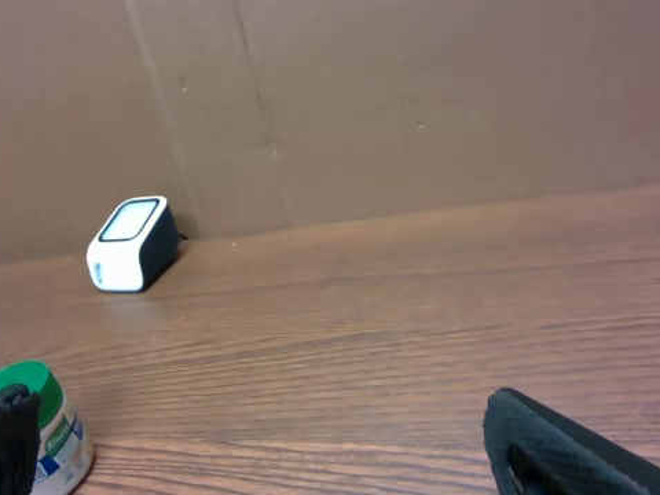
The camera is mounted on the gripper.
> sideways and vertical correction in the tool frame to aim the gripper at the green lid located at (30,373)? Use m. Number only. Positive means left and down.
[0.172, 0.141]
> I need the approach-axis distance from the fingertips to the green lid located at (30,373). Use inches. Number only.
6.9
